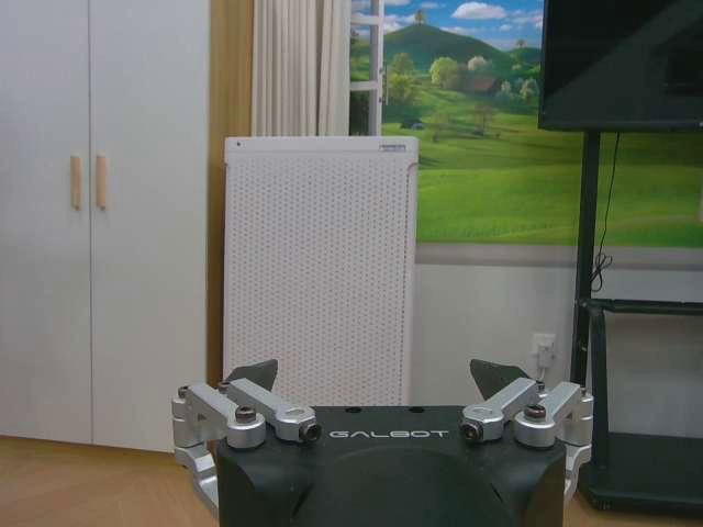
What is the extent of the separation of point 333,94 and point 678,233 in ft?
4.394

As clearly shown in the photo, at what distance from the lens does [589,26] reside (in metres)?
1.311

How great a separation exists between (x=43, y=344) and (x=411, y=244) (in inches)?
48.07

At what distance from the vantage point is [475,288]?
5.468 feet

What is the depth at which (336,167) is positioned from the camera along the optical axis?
1.204 metres

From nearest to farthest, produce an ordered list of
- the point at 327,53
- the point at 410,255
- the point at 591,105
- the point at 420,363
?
1. the point at 410,255
2. the point at 591,105
3. the point at 327,53
4. the point at 420,363

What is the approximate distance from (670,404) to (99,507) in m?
1.928

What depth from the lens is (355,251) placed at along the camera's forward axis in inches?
47.64

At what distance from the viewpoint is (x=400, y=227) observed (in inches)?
46.93

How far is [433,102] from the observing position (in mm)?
1647

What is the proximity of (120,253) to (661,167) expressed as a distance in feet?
6.127

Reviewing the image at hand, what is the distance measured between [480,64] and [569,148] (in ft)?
1.498

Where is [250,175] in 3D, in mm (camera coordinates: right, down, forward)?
(-288, -269, 1234)

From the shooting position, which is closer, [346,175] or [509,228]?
[346,175]

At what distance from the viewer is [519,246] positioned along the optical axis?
5.350 feet

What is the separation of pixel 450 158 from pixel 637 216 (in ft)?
2.320

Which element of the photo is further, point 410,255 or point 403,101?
point 403,101

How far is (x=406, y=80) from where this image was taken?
165.7 cm

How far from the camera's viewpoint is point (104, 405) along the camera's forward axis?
1380mm

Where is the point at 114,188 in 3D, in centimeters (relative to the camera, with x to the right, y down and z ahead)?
(-72.9, -25.0, 132.3)

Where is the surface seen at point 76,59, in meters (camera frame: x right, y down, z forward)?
(-0.846, -0.645, 1.319)

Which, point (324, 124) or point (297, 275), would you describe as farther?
point (324, 124)

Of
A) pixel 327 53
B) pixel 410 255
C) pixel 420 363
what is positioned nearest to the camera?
pixel 410 255
